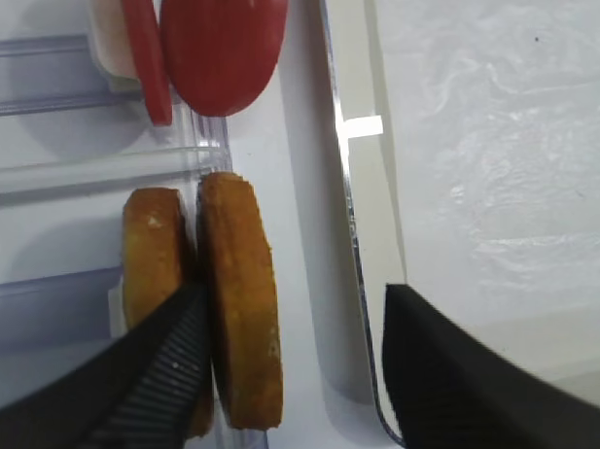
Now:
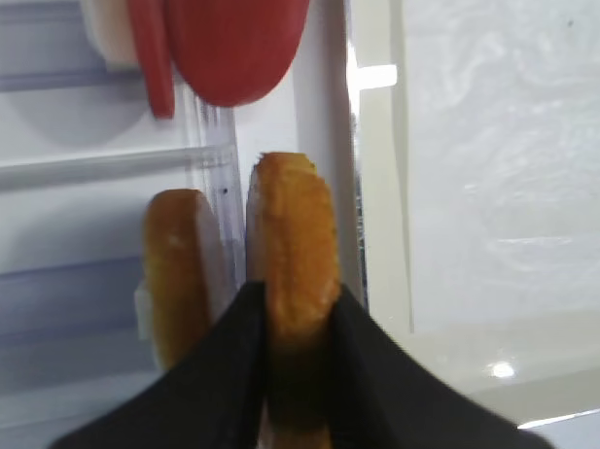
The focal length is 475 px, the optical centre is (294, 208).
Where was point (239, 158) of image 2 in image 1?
[233, 168]
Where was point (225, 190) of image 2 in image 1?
hidden
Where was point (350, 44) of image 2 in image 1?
[331, 60]
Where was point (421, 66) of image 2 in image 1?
[401, 80]
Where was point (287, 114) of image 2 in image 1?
[278, 127]
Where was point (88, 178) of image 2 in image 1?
[92, 191]
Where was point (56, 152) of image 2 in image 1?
[64, 167]
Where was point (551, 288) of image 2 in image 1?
[549, 290]
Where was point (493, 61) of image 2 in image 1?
[468, 73]
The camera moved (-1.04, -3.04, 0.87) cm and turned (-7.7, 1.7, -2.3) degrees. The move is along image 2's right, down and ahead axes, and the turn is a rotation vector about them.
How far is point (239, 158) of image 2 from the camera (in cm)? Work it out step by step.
Same point in image 1: (233, 168)
Lens distortion: small
Without the rotation = (233, 168) rotated by (7.7, -1.7, 2.3) degrees = (220, 99)
Shift in y = 99 − 158 = -59 px
Pixels from centre = 99 − 208 = -109 px
Depth = (focal length × move down − pixels from centre × move ahead) ÷ shift = (475 × (-3.04) − (-109) × 0.87) ÷ (-59) = (-1444 − (-94.83)) ÷ (-59) = -1349.17 ÷ (-59) = 22.9 cm
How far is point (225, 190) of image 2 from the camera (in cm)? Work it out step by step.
Same point in image 1: hidden, so can't triangulate
Depth ≈ 23.6 cm
